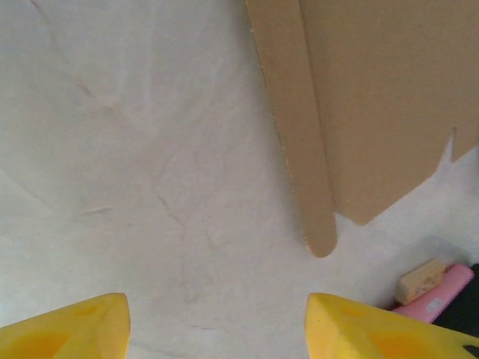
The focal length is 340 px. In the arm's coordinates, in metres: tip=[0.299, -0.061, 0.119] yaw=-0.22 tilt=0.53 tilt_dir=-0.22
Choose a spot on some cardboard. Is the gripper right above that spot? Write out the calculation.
Cardboard: pixel (396, 48)
Spot straight below the gripper: (115, 177)
Error right in the picture ≈ 0.192 m
Error up in the picture ≈ 0.052 m
Picture right, in the arm's axes = (cos(yaw), sin(yaw)) = (cos(-0.22), sin(-0.22)) = (0.976, -0.218)
Picture up, in the arm's axes = (-sin(yaw), cos(yaw)) = (0.218, 0.976)
Move = error right × picture right + error up × picture up = 0.192 × (0.976, -0.218) + 0.052 × (0.218, 0.976) = (0.199, 0.009) m
Target = tip + move = (0.299, -0.061) + (0.199, 0.009) = (0.498, -0.052) m
Distance to move = √(0.199² + 0.009²) = 0.199 m
Lined up (within 0.02 m)? 0.199 ≥ 0.02, so no
